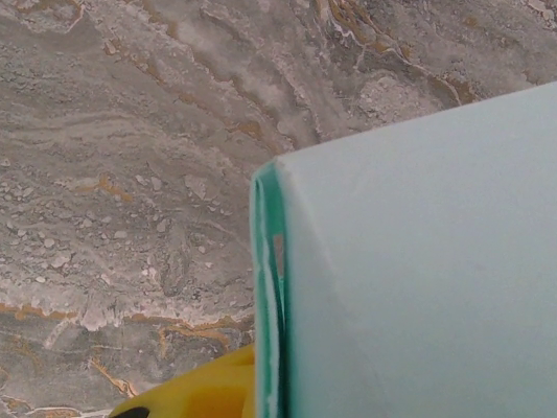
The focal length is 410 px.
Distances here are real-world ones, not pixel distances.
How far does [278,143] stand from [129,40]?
2.86 inches

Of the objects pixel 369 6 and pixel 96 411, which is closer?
pixel 96 411

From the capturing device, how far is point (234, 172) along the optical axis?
0.175 m

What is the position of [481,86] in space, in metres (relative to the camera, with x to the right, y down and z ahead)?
(0.111, -0.067, 0.220)

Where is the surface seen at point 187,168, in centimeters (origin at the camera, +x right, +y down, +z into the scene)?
(-3.7, -1.6, 16.8)

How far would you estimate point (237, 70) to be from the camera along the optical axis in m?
0.177

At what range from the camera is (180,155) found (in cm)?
16.8

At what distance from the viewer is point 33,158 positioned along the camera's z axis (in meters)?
0.151

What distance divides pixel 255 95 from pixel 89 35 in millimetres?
68

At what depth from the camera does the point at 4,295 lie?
14.6 cm

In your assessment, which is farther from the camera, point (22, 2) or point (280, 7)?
point (280, 7)

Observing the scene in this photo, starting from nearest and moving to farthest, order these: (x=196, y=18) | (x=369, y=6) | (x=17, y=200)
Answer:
(x=17, y=200) → (x=196, y=18) → (x=369, y=6)

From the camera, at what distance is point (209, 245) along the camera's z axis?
0.557ft

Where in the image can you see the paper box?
[449, 274]

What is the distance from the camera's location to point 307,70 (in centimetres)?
18.7

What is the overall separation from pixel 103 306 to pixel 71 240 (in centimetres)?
2.8

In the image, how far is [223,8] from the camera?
0.176 meters

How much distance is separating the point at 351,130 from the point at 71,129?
119 mm
